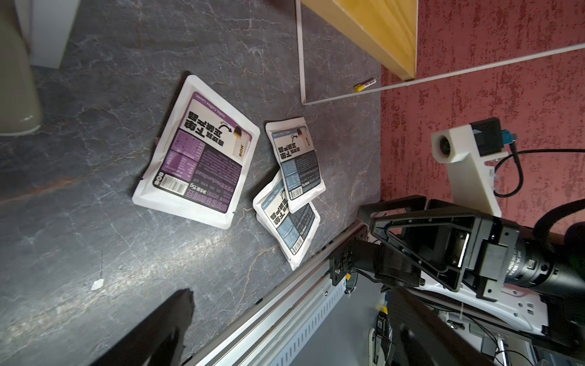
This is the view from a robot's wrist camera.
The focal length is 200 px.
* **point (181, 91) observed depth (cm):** 19.3
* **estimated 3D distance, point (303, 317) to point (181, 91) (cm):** 37.9
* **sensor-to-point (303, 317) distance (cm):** 37.1
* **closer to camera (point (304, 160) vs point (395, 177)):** point (304, 160)
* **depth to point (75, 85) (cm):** 14.4
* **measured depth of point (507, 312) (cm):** 35.1
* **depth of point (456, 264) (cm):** 16.8
